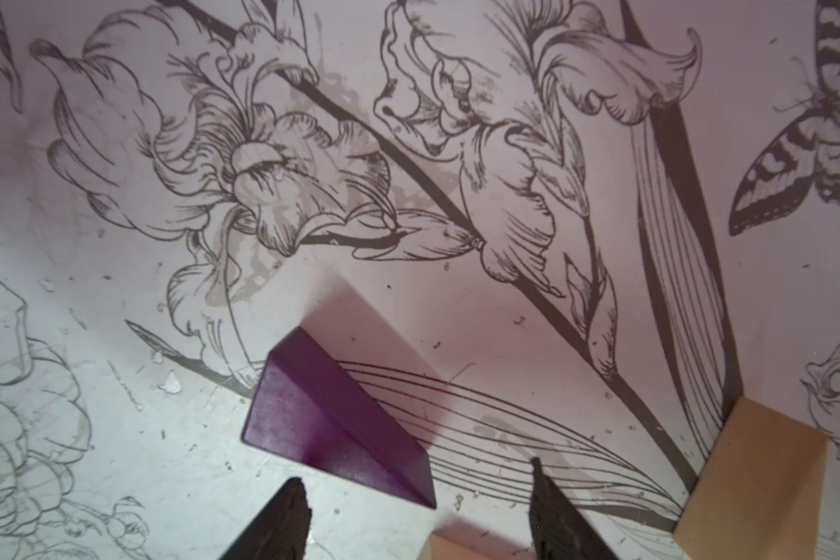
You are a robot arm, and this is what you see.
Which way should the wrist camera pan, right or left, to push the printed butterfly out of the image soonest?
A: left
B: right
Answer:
A
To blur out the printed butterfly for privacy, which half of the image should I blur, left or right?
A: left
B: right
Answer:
B
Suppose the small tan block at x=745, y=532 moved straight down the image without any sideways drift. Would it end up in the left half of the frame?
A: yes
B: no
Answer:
B
